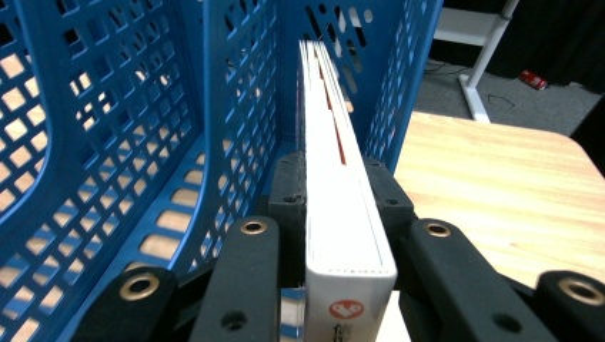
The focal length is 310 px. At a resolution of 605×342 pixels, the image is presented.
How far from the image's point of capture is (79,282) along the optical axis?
0.629 feet

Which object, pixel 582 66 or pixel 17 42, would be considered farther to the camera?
pixel 582 66

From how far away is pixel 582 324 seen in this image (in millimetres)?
50

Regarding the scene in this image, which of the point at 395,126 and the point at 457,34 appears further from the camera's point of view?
the point at 457,34

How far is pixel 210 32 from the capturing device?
122 millimetres

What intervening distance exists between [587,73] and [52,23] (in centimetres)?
228.5

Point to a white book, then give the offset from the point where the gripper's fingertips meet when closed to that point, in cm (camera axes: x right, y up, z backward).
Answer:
(343, 207), offset (0.1, -0.2, 3.6)

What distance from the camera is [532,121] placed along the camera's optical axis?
4.840ft

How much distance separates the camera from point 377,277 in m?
0.062

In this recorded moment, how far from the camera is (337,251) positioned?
65 millimetres

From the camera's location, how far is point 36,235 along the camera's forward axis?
22.8cm

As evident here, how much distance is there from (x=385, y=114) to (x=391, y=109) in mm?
16

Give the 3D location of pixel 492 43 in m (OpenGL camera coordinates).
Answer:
(0.890, 0.594, -1.434)

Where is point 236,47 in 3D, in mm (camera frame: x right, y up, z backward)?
(-32, 60, -150)

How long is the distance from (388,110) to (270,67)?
9.6cm

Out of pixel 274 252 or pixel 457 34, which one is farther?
pixel 457 34

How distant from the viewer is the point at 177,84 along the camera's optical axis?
0.260m

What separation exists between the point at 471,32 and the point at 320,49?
1.580 m
